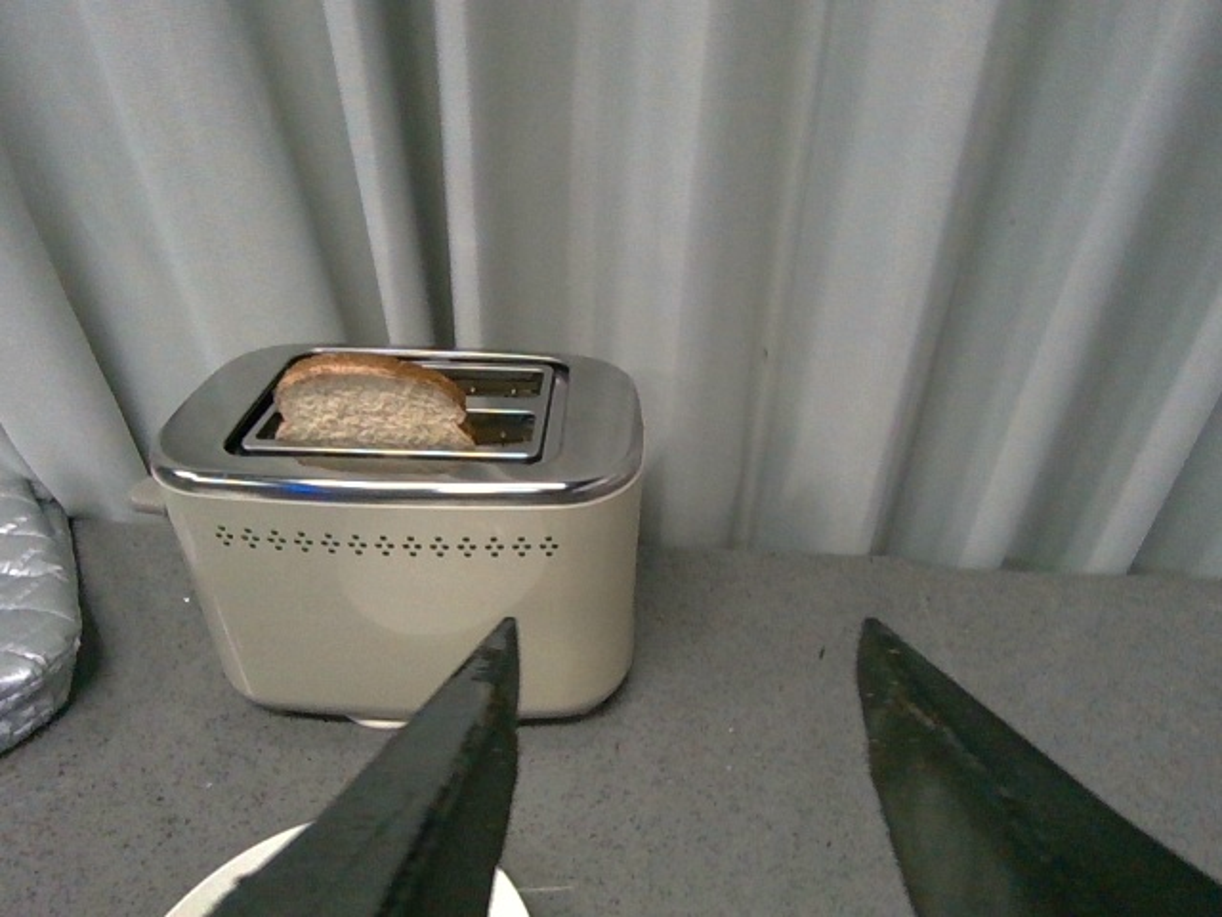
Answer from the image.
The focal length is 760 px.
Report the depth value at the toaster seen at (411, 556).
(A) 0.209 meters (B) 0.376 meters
(B)
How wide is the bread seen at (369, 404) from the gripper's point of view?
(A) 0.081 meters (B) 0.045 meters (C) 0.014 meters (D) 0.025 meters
(B)
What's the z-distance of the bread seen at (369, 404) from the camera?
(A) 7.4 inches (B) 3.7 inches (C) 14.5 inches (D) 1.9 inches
(C)
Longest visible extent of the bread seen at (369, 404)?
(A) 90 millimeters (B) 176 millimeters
(A)
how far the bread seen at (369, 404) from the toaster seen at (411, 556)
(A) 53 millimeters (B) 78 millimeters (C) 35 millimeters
(B)
